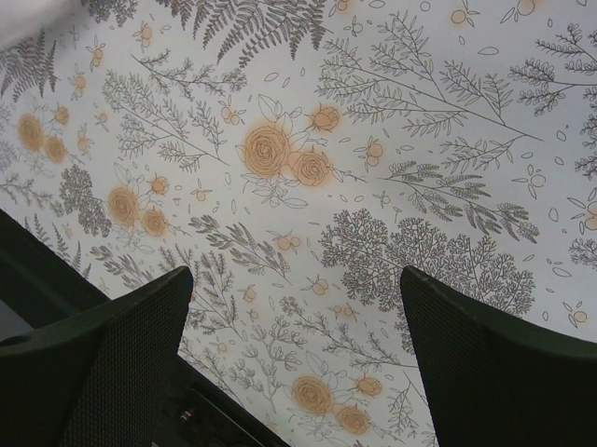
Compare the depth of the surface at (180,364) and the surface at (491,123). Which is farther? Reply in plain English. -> Of the two, the surface at (180,364) and the surface at (491,123), the farther is the surface at (180,364).
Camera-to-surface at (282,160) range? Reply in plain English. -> From the viewpoint of this photo, the surface at (282,160) is 295 millimeters away.
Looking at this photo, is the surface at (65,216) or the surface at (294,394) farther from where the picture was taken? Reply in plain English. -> Out of the surface at (65,216) and the surface at (294,394), the one further from the camera is the surface at (65,216).
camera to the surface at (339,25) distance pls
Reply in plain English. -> The surface at (339,25) appears at a camera distance of 258 millimeters.
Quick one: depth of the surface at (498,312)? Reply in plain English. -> From the lens, the surface at (498,312) is about 96 millimeters away.
